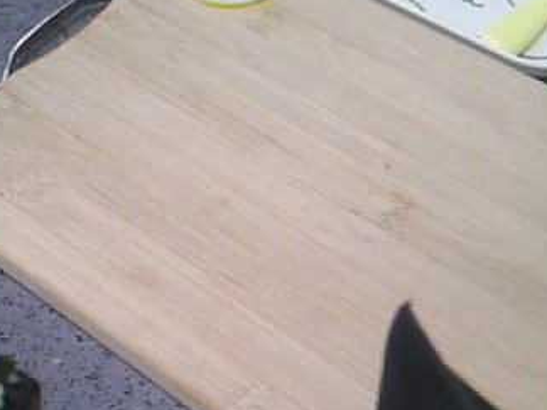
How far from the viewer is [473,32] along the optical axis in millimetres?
466

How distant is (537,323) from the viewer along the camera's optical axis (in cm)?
34.6

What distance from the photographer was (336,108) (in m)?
0.402

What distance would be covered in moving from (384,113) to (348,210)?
0.062m

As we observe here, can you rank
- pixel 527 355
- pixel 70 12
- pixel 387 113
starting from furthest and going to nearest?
pixel 70 12
pixel 387 113
pixel 527 355

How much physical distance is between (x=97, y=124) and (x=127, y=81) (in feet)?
0.100

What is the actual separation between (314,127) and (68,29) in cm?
14.2

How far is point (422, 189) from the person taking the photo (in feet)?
1.246

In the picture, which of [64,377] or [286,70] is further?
[286,70]

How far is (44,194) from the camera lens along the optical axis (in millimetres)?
350

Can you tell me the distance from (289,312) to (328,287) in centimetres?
2.1

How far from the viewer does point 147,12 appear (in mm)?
424

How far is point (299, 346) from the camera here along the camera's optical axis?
32.6cm

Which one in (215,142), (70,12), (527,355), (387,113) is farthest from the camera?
(70,12)

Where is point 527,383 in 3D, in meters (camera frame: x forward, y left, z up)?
(0.330, -0.095, -0.067)

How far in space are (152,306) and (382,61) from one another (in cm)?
18.0

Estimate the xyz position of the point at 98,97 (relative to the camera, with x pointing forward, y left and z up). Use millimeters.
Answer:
(386, 82, 51)

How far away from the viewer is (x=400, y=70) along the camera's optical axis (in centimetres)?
42.3

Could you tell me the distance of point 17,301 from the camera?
1.104ft

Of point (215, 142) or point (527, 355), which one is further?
point (215, 142)

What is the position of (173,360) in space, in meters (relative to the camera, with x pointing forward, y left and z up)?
(0.316, 0.038, -0.059)

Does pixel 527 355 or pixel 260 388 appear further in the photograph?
pixel 527 355

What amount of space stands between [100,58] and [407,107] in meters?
0.151
